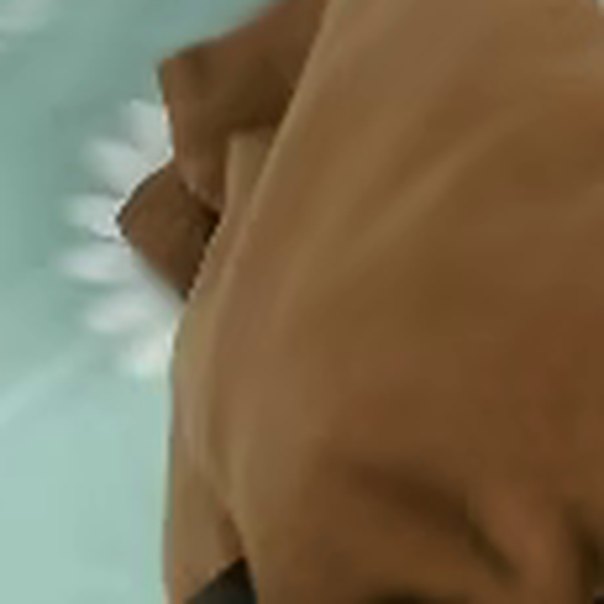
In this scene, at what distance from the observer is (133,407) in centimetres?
45.4

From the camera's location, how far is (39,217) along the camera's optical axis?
1.491ft

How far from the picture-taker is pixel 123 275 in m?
0.452

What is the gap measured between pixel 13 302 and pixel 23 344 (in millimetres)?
16

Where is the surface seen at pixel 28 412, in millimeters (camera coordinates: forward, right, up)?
(460, -104, -42)

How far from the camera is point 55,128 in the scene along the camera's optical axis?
0.451m

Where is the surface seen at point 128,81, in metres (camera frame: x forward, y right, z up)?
(0.447, -0.064, 0.081)

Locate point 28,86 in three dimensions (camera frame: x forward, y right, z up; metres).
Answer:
(0.451, -0.102, 0.080)

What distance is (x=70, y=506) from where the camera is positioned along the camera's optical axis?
45.9cm

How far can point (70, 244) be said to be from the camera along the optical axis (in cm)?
45.4

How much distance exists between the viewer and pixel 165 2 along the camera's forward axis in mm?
443

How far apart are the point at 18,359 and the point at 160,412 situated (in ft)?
0.191

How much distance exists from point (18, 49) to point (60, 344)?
111 mm

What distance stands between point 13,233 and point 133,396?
3.02 inches

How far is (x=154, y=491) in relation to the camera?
0.455 m

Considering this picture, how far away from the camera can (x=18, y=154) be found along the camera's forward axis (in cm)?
45.4
